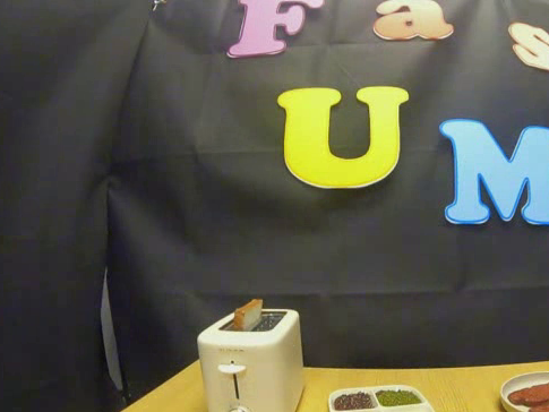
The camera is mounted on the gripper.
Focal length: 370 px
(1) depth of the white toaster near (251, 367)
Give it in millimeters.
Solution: approx. 423 millimeters
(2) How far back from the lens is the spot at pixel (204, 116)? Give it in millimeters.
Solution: approx. 944 millimeters
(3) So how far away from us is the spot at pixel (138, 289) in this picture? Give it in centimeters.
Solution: approx. 87 centimeters
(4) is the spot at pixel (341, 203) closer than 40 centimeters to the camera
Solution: no
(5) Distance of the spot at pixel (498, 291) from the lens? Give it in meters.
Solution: approx. 0.71 meters
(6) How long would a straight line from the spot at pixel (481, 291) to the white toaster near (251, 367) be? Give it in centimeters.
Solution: approx. 58 centimeters
